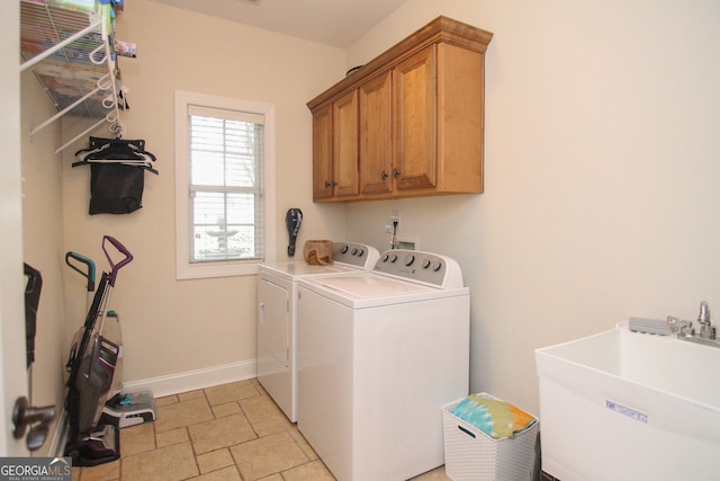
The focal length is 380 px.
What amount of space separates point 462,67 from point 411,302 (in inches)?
49.2

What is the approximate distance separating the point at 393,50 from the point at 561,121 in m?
1.01

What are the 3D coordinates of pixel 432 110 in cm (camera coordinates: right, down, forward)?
(37, -67, 195)

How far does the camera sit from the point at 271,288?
8.70 feet

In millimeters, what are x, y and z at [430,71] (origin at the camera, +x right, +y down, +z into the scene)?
(363, -872, 1953)

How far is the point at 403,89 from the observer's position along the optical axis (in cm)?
215

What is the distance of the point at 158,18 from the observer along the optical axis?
2.71 metres

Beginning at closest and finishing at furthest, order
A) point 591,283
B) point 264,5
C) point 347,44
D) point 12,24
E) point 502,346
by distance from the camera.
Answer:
point 12,24 < point 591,283 < point 502,346 < point 264,5 < point 347,44

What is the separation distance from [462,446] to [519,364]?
0.50 m

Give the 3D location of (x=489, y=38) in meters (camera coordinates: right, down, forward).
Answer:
(0.69, -1.08, 2.02)

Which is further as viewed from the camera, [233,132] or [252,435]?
[233,132]

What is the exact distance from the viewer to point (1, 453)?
25.2 inches

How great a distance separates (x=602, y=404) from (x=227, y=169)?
285 cm

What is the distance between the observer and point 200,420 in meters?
2.45

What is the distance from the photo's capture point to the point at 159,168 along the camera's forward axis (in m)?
2.76

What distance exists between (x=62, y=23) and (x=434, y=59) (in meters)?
1.55

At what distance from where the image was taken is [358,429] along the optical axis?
5.61 feet

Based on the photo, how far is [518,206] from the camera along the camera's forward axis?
1.93 metres

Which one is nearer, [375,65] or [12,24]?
[12,24]

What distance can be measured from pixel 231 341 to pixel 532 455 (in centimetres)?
227

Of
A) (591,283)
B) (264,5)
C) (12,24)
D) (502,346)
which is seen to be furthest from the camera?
(264,5)

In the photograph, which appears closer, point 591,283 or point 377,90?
point 591,283

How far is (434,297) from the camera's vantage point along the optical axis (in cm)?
190
